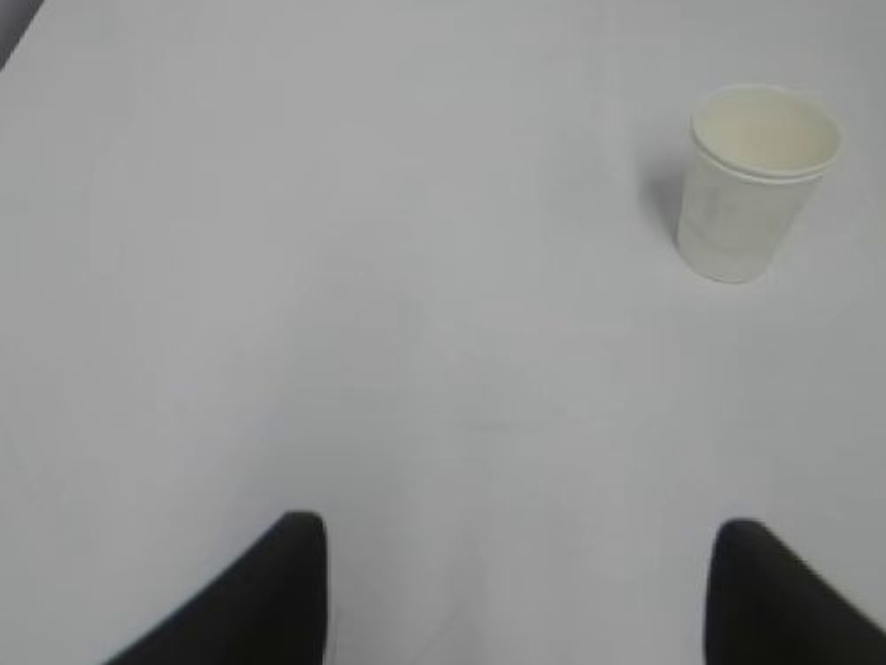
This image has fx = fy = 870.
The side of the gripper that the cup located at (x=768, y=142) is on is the right.
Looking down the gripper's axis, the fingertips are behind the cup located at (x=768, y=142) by 35.9 centimeters.
